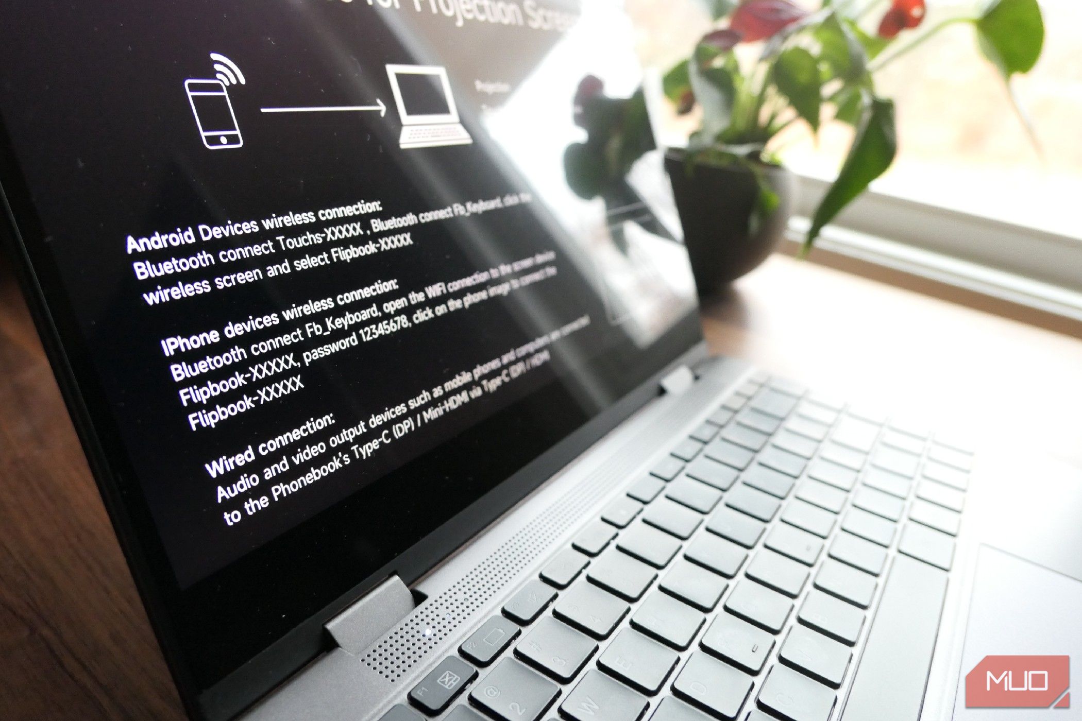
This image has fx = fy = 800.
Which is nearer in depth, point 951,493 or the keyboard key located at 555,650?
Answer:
The keyboard key located at 555,650
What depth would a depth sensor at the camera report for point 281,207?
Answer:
180 mm
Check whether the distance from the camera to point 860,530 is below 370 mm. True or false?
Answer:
True
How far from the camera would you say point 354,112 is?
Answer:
196 mm
